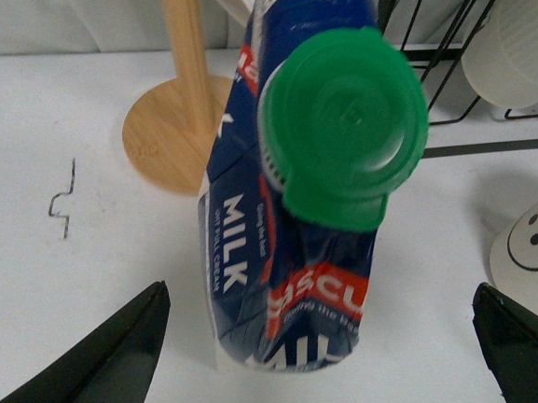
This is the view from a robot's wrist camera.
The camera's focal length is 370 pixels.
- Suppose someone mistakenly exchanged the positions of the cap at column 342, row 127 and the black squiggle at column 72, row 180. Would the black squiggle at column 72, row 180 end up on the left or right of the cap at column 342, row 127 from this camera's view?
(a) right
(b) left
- (a) right
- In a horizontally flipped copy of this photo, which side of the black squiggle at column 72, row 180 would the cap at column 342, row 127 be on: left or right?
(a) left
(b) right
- (a) left
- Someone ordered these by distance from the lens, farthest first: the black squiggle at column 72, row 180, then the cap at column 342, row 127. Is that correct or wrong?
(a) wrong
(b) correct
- (b) correct
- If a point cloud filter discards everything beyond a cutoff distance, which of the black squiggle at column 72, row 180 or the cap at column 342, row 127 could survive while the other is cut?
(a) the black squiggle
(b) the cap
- (b) the cap
